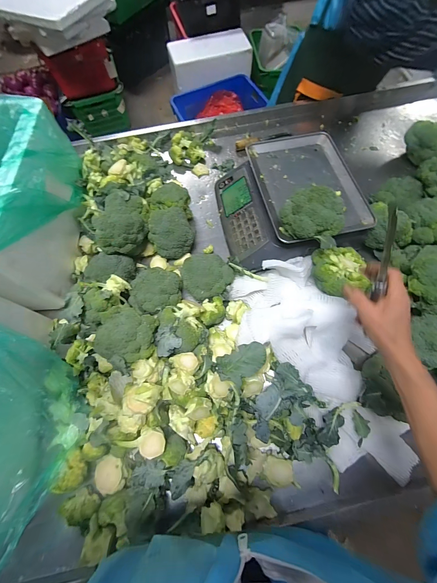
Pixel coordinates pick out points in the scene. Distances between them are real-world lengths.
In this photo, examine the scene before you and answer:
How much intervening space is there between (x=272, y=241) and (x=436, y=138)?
53.4 centimetres

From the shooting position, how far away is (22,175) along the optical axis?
46.9 cm

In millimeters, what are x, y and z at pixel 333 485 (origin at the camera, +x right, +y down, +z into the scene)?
(220, 369, 465)

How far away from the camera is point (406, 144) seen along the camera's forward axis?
30.33 inches

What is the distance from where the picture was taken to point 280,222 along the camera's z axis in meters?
0.561

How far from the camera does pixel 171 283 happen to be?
1.816 ft

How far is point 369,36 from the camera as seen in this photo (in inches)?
21.87

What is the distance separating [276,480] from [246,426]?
108mm

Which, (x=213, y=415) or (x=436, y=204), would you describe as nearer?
(x=213, y=415)

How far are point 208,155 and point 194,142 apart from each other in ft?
0.213

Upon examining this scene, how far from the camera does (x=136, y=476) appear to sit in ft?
1.517

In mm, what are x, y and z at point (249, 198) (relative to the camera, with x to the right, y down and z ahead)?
(82, -249, 650)

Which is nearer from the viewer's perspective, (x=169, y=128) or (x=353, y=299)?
(x=353, y=299)

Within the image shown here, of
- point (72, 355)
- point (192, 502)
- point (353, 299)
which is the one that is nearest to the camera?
point (353, 299)

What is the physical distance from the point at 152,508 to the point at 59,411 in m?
0.260

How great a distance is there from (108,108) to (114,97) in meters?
0.084

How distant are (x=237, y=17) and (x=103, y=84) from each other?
983 millimetres

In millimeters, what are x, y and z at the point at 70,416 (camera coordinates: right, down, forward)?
(-305, 257, 502)

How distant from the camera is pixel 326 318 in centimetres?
52.5

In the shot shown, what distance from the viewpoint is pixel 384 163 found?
0.772m

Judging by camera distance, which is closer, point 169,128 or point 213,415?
point 213,415

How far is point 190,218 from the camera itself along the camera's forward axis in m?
0.694

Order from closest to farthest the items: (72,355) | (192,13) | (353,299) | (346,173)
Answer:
1. (353,299)
2. (72,355)
3. (346,173)
4. (192,13)
